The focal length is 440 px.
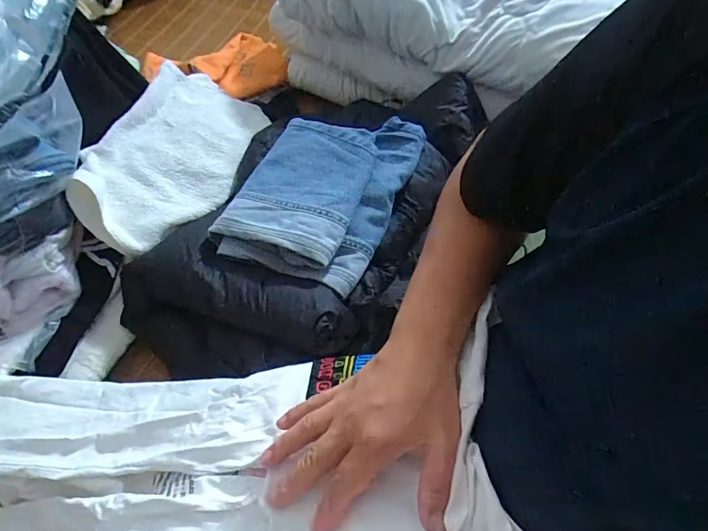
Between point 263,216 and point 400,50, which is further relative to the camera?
point 400,50

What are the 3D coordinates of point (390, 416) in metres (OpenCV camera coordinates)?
(0.024, 0.104, 0.306)

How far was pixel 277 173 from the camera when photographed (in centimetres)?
56.1

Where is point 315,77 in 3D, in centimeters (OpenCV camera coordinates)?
(-7.4, -35.4, 80.4)

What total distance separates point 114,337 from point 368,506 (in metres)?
0.385

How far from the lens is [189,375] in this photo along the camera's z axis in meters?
0.536

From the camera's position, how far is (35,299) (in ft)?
1.548

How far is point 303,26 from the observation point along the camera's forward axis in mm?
730

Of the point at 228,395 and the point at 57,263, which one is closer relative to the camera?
the point at 228,395

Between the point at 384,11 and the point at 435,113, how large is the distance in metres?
0.179

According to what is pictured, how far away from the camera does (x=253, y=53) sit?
892 mm

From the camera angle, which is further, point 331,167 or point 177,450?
point 331,167

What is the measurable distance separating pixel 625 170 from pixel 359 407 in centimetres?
24.4

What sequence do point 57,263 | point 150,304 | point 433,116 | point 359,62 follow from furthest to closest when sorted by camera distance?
point 359,62 > point 433,116 > point 150,304 > point 57,263

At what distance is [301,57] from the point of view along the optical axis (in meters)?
0.787

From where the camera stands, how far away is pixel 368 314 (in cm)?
51.5

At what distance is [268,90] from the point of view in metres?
0.854

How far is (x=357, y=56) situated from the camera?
27.91 inches

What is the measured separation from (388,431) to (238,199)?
0.350 metres

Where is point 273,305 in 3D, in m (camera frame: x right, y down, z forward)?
(-0.087, 0.042, 0.458)

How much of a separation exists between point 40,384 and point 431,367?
421 mm

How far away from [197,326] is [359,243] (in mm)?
219

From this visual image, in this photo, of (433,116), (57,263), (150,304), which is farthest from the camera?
(433,116)
